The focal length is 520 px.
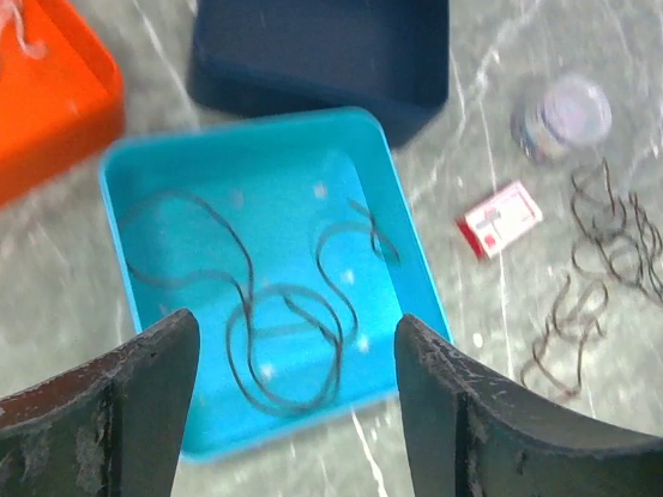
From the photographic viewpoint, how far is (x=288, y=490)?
0.328 meters

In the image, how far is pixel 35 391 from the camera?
0.087m

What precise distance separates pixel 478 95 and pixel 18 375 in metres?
0.418

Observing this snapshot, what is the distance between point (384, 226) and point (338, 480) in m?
0.177

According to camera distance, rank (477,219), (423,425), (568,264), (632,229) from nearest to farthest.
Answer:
(423,425)
(477,219)
(568,264)
(632,229)

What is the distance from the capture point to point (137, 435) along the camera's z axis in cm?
9.6

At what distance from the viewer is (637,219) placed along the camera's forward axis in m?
0.494

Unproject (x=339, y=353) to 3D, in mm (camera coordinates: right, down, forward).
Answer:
(6, 73, 358)

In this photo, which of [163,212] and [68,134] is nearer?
[68,134]

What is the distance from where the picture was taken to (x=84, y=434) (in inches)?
2.92

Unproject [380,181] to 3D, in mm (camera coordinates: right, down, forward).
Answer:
(34, -47, 367)

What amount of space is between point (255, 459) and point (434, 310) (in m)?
0.149

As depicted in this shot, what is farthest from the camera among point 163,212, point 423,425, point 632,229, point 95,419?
point 632,229

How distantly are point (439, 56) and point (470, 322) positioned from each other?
20.6 cm

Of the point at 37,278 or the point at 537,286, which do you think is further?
the point at 537,286

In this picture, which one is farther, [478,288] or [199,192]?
[478,288]

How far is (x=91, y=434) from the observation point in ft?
0.251

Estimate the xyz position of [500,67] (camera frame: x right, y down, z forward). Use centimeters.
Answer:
(15.7, -16.8, 48.7)

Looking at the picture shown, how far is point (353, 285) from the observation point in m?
0.376

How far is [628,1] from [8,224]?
2.110ft

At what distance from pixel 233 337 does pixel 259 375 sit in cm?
3.1

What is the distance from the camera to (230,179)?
365mm

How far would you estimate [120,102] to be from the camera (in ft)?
1.010
